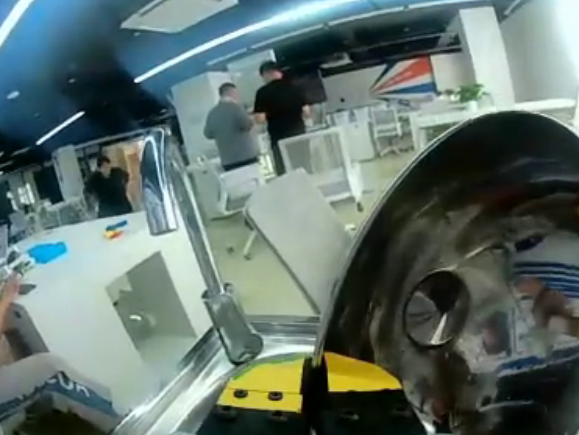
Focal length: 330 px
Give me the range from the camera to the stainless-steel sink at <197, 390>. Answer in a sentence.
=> The camera is 1.2 ft from the stainless-steel sink at <197, 390>.
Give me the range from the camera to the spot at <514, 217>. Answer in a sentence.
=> The camera is 0.5 ft from the spot at <514, 217>.
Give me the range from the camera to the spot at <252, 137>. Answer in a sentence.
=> The camera is 10.4 ft from the spot at <252, 137>.
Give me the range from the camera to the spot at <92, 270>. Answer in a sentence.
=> The camera is 3.9 ft from the spot at <92, 270>.
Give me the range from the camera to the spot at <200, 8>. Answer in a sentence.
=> The camera is 9.3 ft from the spot at <200, 8>.
